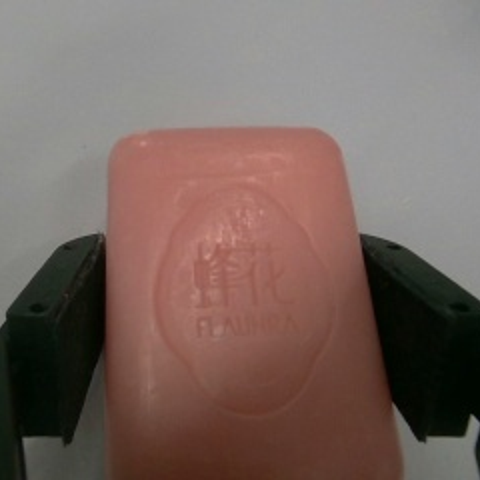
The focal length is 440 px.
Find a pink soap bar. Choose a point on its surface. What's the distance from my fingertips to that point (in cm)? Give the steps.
Where the fingertips would meet: at (217, 269), depth ≈ 11.4 cm
Pink soap bar: at (249, 393), depth ≈ 7.0 cm
Forward = object depth - fingertip depth = 7.0 - 11.4 = -4.4 cm
Right of the fingertips ≈ 0.2 cm
Down from the fingertips ≈ 1.7 cm
Distance = sqrt(forward^2 + right^2 + down^2) = sqrt((-4.4)^2 + 0.2^2 + 1.7^2) = 4.7 cm
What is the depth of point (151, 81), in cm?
13.2
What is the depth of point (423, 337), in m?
0.070
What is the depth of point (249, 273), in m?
0.075
